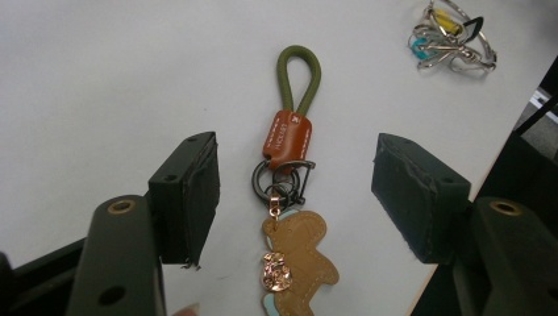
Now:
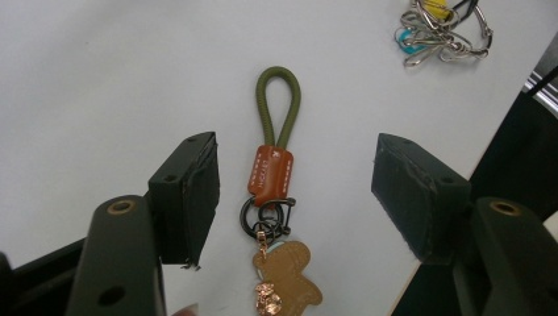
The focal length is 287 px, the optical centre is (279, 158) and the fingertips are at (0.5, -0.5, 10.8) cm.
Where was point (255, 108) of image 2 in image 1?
[275, 80]
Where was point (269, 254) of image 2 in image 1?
[280, 222]
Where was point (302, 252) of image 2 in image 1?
[317, 223]
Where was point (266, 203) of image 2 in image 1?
[282, 165]
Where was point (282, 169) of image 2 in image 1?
[301, 135]
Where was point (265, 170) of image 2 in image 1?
[283, 134]
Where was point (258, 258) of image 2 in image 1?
[269, 224]
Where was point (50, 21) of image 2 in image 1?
out of view
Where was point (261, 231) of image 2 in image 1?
[273, 196]
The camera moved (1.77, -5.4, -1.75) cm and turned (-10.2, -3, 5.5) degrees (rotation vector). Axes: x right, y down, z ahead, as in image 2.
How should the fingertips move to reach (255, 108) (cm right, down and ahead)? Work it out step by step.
Match in image 1: (275, 80)
Lens distortion: small
Without the rotation = (275, 80) rotated by (10.2, 3, -5.5) degrees = (280, 22)
Disparity in y = 22 - 108 = -86 px
Pixels from centre = 22 - 158 = -136 px
Depth = (focal length * move down - pixels from centre * move ahead) / disparity = (287 * (-5.4) - (-136) * (-1.75)) / (-86) = (-1549.8 - 238) / (-86) = -1787.8 / (-86) = 20.8 cm
Right of the camera = (x - centre x) * depth / focal length = (255 - 279) * 20.8 / 287 = -1.7 cm
Down from the camera = (y - centre y) * depth / focal length = (108 - 158) * 20.8 / 287 = -3.6 cm
Offset = (right, down, depth) - fingertips = (-1.7, -3.6, 20.8) - (0.5, -0.5, 10.8) = (-2.2, -3.1, 10.0) cm
Between the fingers? no
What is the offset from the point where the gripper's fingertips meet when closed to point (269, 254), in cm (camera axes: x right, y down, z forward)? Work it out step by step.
Match in image 1: (280, 222)
Lens distortion: small
Without the rotation = (280, 222) rotated by (10.2, 3, -5.5) degrees = (298, 169)
Disparity in y = 169 - 254 = -85 px
Pixels from centre = 169 - 158 = 11 px
Depth = (focal length * move down - pixels from centre * move ahead) / disparity = (287 * (-5.4) - 11 * (-1.75)) / (-85) = (-1549.8 - (-19.25)) / (-85) = -1530.55 / (-85) = 18.0 cm
Right of the camera = (x - centre x) * depth / focal length = (269 - 279) * 18.0 / 287 = -0.6 cm
Down from the camera = (y - centre y) * depth / focal length = (254 - 158) * 18.0 / 287 = 6.0 cm
Offset = (right, down, depth) - fingertips = (-0.6, 6.0, 18.0) - (0.5, -0.5, 10.8) = (-1.1, 6.5, 7.2) cm
Between the fingers? no
